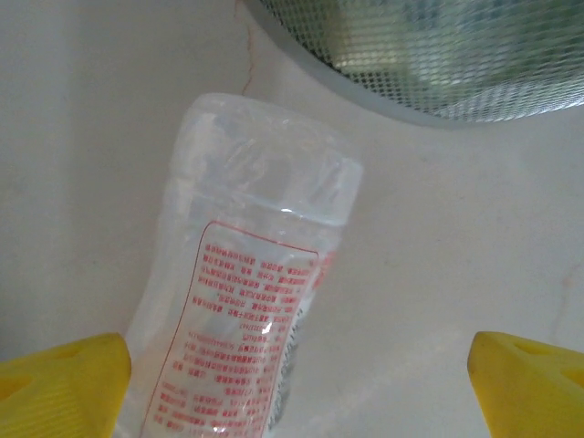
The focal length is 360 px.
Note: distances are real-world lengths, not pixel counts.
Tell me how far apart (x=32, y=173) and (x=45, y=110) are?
0.078 ft

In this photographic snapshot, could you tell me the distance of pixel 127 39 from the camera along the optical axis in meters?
0.136

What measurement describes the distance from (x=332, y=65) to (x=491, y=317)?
13.0 centimetres

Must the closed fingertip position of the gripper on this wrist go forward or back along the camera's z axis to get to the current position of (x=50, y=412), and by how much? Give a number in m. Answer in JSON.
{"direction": "back", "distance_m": 0.027}

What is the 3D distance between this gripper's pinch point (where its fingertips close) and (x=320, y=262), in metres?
0.024

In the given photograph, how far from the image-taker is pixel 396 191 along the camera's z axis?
15.4cm

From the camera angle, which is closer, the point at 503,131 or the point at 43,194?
the point at 43,194

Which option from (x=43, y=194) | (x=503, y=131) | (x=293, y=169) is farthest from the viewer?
(x=503, y=131)

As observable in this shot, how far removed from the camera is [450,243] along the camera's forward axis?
15.8 cm

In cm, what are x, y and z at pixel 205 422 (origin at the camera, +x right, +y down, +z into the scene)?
(-2.2, 5.2, 9.1)

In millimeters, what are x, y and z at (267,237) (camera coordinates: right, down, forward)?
(-6, 5, 90)

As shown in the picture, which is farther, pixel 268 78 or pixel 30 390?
pixel 268 78

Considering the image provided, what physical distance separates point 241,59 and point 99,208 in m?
0.080

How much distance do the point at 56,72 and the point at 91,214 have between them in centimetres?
5.5

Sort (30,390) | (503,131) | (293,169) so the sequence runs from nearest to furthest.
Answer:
1. (30,390)
2. (293,169)
3. (503,131)

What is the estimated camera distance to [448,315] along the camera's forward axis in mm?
158

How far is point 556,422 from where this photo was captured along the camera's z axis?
0.213 ft

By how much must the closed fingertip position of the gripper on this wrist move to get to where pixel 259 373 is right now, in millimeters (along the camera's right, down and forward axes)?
(-10, 6, 0)

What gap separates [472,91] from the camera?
0.112 m

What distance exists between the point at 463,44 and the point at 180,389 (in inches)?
4.50

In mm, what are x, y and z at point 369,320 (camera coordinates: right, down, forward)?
(33, 44, 153)

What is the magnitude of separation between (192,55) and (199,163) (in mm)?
73

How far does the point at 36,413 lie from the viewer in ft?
0.205

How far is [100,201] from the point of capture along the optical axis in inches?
5.34

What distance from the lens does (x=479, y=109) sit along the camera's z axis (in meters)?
0.125

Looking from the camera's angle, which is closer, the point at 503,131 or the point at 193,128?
the point at 193,128

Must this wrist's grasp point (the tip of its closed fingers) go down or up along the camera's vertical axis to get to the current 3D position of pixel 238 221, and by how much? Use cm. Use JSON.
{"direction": "up", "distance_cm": 3.4}
